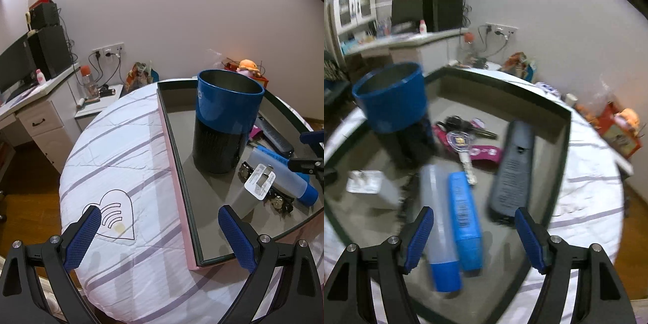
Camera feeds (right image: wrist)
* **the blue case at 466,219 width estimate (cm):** 2.3
